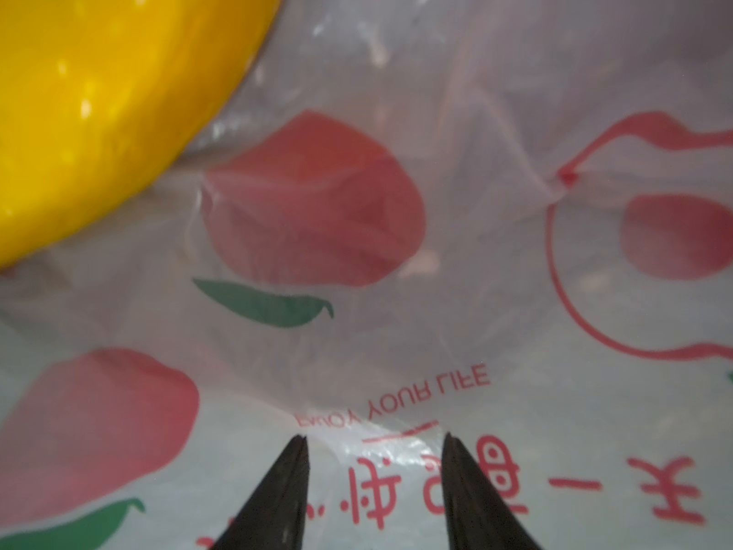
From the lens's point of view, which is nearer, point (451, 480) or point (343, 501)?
point (451, 480)

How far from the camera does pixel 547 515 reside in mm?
136

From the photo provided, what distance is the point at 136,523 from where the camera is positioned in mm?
159

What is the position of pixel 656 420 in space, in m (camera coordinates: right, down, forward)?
(0.109, 0.051, 0.111)

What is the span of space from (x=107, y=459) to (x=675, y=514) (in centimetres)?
25.0

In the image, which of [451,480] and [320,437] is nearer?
[451,480]

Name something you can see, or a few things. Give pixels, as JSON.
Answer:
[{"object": "banana", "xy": [75, 119]}]

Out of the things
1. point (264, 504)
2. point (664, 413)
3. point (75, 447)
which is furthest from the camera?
point (75, 447)

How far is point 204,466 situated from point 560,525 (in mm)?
163

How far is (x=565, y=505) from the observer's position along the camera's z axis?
133mm

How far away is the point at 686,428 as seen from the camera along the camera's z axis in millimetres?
110

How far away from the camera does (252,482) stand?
0.459 ft

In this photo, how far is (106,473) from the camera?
144 mm

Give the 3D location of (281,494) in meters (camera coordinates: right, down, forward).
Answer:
(-0.019, 0.047, 0.071)

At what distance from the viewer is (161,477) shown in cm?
14.4

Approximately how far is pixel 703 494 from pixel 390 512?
0.13 meters

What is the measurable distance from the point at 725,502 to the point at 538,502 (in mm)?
76

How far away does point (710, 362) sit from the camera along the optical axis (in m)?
0.10
